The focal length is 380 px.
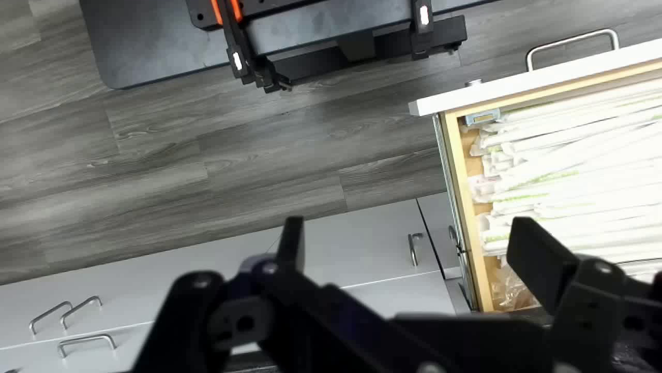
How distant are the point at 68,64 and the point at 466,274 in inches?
57.93

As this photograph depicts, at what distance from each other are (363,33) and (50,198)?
147.7cm

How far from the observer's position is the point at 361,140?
47.03 inches

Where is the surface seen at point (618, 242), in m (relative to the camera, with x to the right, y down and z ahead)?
(0.368, 0.070, 0.492)

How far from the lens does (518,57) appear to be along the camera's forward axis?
3.612 ft

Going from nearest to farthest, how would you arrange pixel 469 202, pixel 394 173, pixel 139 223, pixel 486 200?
1. pixel 469 202
2. pixel 486 200
3. pixel 394 173
4. pixel 139 223

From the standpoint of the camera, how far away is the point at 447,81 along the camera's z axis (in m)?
1.136

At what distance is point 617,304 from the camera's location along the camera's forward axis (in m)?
0.091

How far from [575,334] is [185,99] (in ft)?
4.448

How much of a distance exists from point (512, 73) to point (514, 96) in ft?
2.526

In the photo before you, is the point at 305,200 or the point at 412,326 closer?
the point at 412,326

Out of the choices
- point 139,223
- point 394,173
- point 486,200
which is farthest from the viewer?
point 139,223

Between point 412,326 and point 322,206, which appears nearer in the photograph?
point 412,326

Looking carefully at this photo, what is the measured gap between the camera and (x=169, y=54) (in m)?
0.512

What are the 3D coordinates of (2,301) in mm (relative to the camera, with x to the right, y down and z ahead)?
(-1123, 384, 1286)

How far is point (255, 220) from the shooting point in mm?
1302

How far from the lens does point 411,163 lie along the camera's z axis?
118.3 centimetres

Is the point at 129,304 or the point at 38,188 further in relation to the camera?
the point at 38,188

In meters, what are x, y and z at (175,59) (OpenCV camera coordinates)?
(-0.214, -0.174, 0.512)

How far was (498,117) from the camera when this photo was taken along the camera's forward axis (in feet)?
1.501

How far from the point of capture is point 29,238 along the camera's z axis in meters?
1.474

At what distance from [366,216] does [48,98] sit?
1.217 metres

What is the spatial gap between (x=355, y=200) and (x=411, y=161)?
216 millimetres
